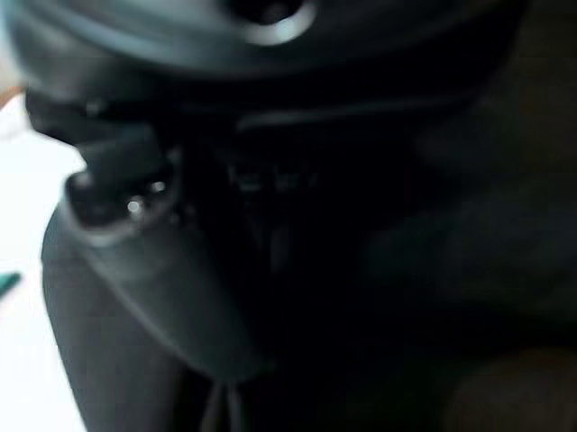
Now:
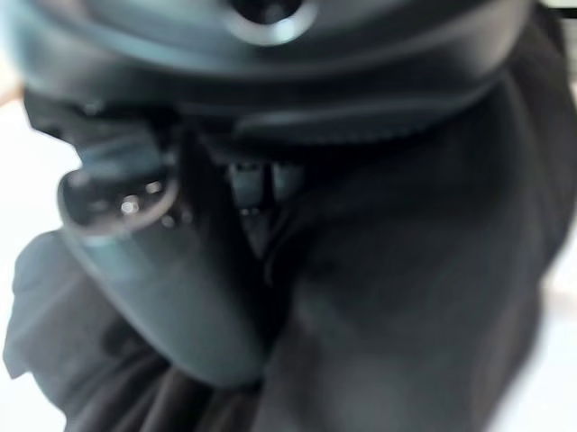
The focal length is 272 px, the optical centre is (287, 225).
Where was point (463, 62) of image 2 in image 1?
moved
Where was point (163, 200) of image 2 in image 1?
moved
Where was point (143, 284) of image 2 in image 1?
moved
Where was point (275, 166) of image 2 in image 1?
moved
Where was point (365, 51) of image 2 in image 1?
on the gripper
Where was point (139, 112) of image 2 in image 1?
on the gripper
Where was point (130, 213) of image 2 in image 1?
moved
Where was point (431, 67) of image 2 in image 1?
on the gripper
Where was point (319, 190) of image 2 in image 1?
moved
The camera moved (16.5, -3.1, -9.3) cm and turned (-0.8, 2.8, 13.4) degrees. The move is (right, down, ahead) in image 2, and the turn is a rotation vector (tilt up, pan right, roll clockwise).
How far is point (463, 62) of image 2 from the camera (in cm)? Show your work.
Same point in image 1: it moved, so can't triangulate
Depth by eye ≈ 6.8 cm
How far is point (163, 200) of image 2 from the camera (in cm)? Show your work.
Same point in image 1: it moved, so can't triangulate
Depth by eye ≈ 6.8 cm
